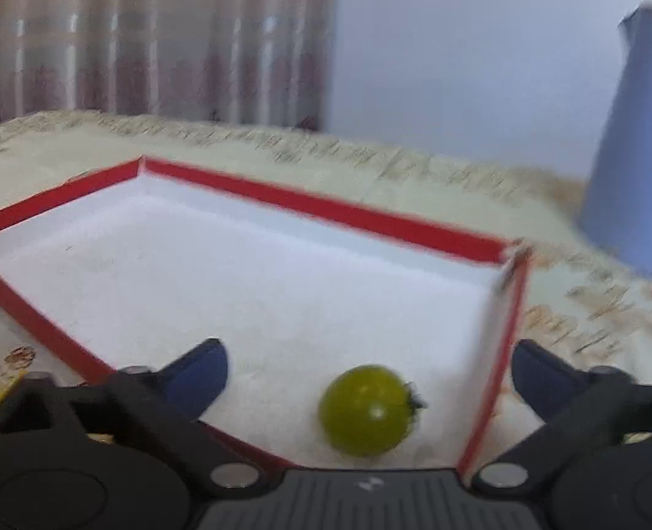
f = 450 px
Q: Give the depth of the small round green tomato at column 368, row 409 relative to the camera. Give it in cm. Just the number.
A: 15.6
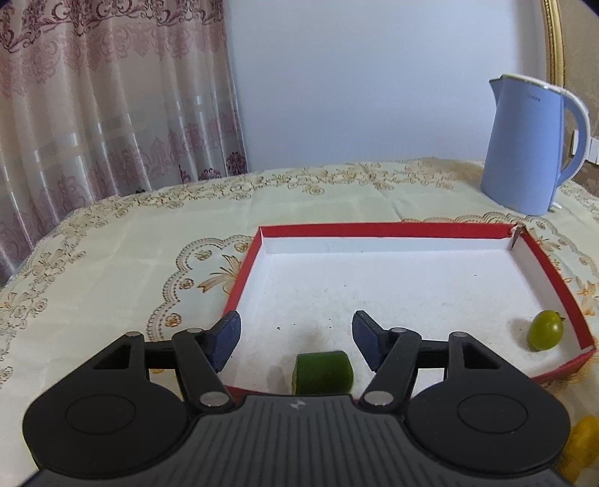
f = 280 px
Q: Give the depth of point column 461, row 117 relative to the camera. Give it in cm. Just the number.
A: 84.8
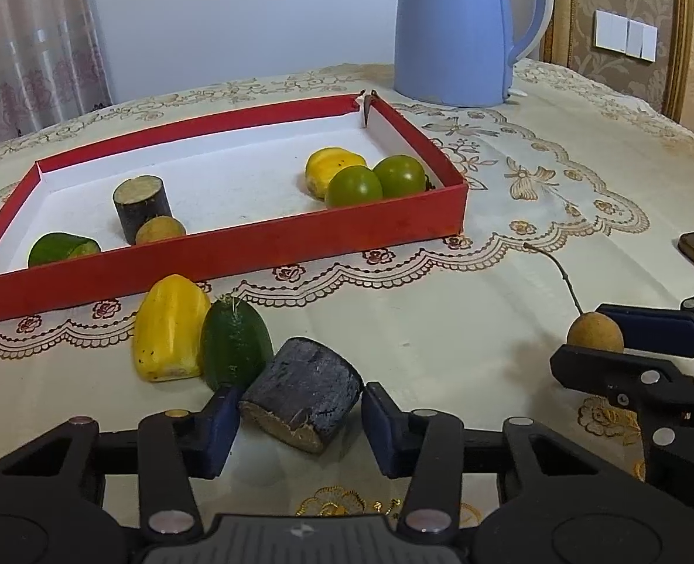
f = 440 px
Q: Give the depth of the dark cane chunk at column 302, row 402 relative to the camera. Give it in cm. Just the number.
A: 13.5
